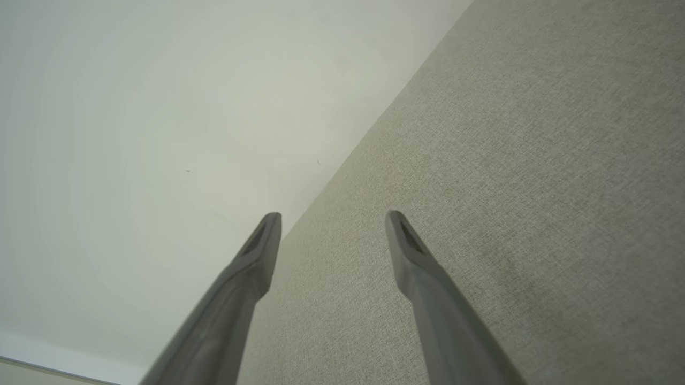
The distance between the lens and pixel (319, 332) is eleven inches.
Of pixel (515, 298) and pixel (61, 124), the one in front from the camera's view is pixel (515, 298).
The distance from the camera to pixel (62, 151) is twenty-two inches.
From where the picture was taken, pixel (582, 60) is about seven inches away.
